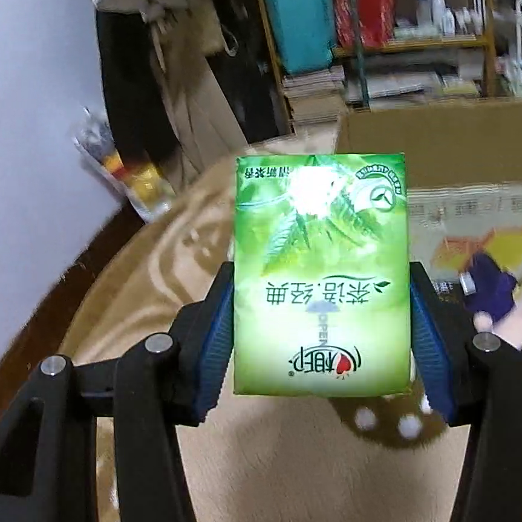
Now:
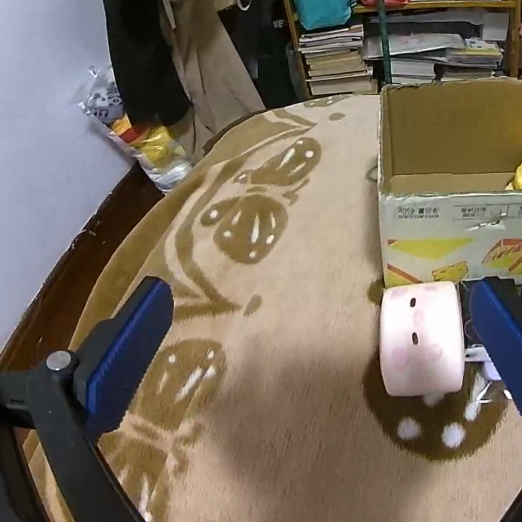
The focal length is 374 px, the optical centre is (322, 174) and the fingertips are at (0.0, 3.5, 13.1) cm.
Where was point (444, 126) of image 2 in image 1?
[400, 147]
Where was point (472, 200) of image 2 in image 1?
[410, 200]
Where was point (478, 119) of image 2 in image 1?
[432, 139]
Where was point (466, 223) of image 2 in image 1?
[408, 223]
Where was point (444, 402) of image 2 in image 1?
[400, 395]
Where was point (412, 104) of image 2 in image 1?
[369, 126]
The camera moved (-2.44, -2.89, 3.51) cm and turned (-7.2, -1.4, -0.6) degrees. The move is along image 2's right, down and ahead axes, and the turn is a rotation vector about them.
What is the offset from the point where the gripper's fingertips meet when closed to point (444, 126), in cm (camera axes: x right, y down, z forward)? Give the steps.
In image 1: (400, 147)
Lens distortion: too large to triangulate
Depth ≈ 34.4 cm
Right of the camera ≈ 11.7 cm
Down from the camera ≈ -4.7 cm
Offset = (right, down, depth) - fingertips = (11.7, -4.7, 34.4) - (0.0, 3.5, 13.1) = (11.7, -8.2, 21.3) cm
Between the fingers? no
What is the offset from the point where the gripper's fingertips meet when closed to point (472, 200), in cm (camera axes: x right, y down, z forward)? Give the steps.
In image 1: (410, 200)
Lens distortion: too large to triangulate
Depth ≈ 21.2 cm
Right of the camera ≈ 9.1 cm
Down from the camera ≈ 1.6 cm
Offset = (right, down, depth) - fingertips = (9.1, 1.6, 21.2) - (0.0, 3.5, 13.1) = (9.1, -1.9, 8.1) cm
Between the fingers? no
